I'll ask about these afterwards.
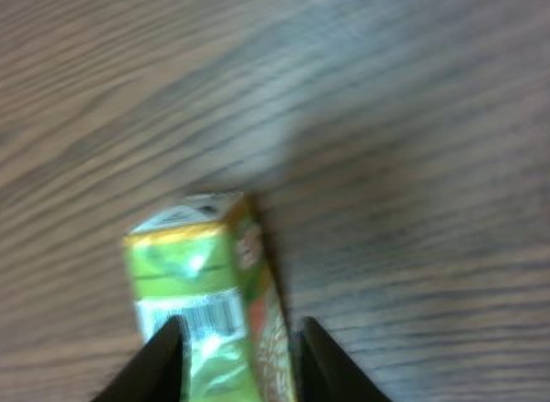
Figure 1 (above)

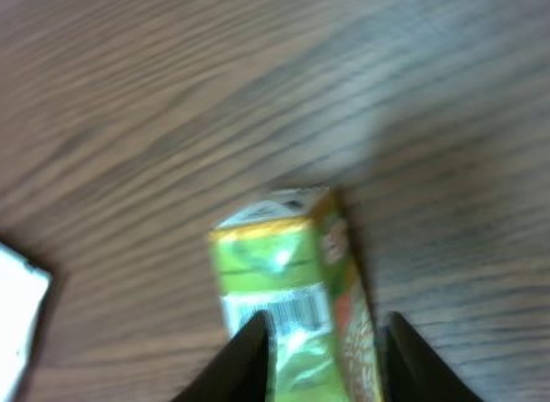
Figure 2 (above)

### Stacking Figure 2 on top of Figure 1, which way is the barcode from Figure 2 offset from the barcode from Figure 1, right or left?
Right.

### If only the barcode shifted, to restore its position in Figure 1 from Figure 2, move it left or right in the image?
Left.

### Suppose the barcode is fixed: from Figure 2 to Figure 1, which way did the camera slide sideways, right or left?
Right.

